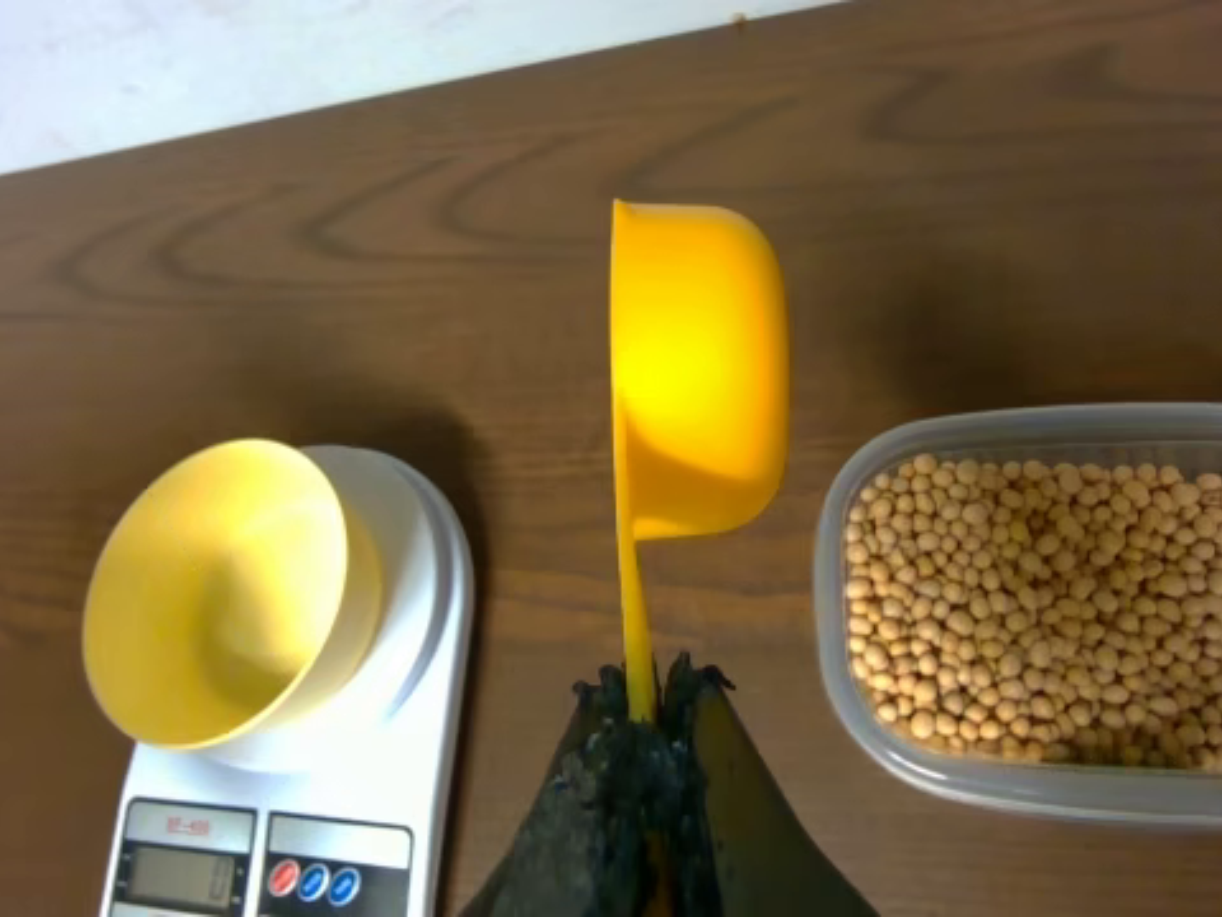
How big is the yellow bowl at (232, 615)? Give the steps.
Physical size ≈ 12.0 cm
Edges: (96, 701), (346, 507)
Apparent size = √((346 - 96)² + (701 - 507)²) = 316 px
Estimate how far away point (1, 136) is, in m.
0.580
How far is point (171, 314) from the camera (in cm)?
50.3
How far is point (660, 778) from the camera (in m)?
0.076
